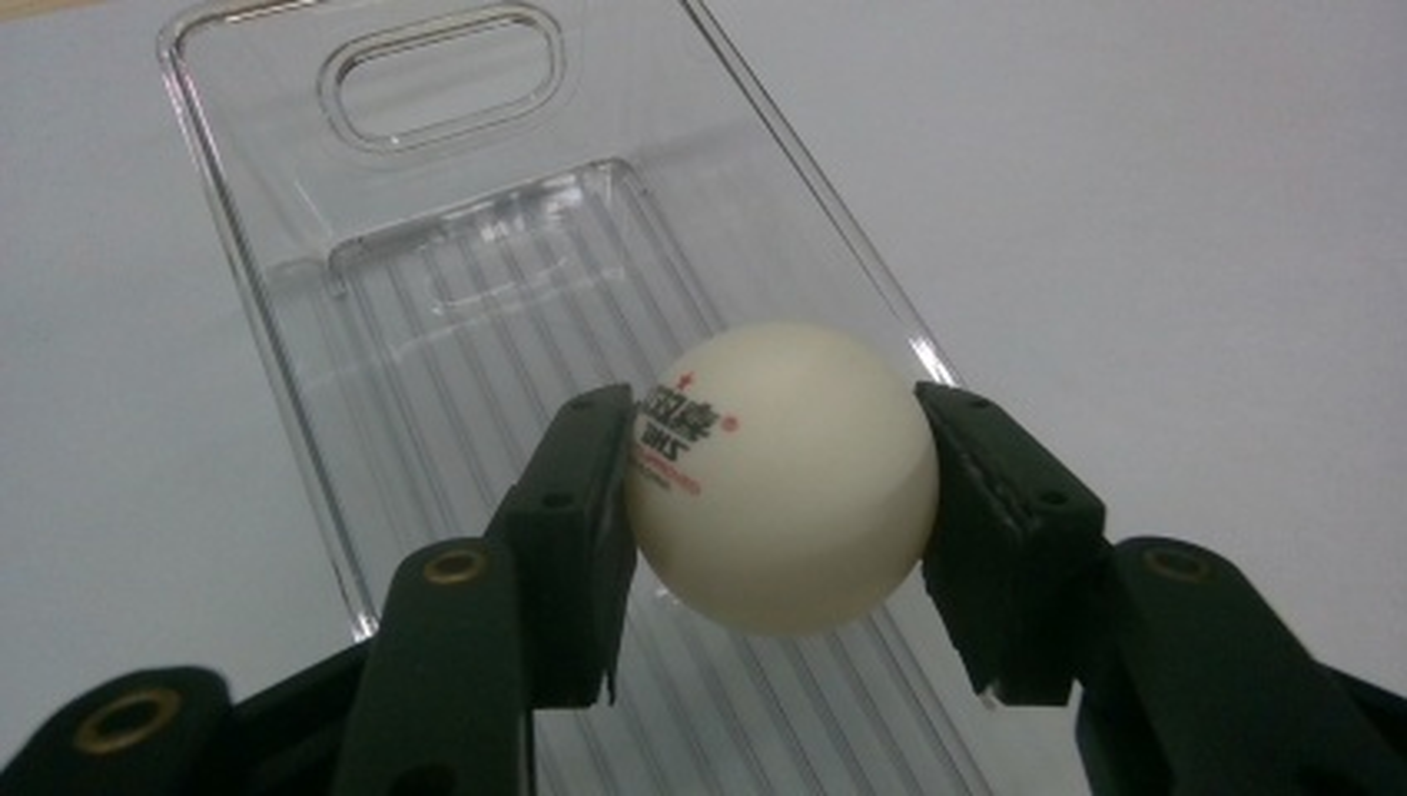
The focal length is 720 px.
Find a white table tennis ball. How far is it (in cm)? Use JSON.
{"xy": [784, 459], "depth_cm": 8.1}
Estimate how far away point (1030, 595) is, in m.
0.073
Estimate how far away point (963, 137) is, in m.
0.242
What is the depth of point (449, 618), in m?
0.063
